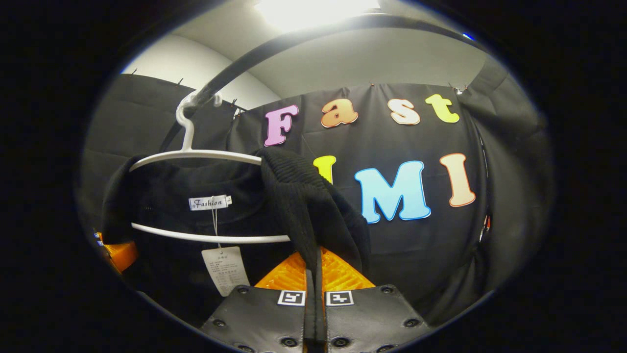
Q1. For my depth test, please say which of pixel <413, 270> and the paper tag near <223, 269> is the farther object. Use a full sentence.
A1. Between pixel <413, 270> and the paper tag near <223, 269>, the more distant from the lens is pixel <413, 270>.

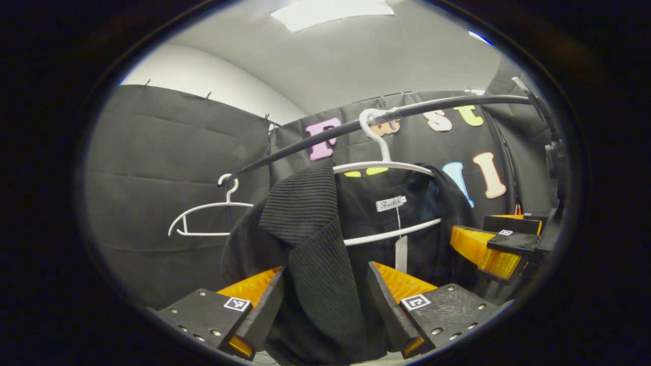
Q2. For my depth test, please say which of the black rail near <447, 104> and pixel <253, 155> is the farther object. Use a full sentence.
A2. Between the black rail near <447, 104> and pixel <253, 155>, the more distant from the lens is pixel <253, 155>.

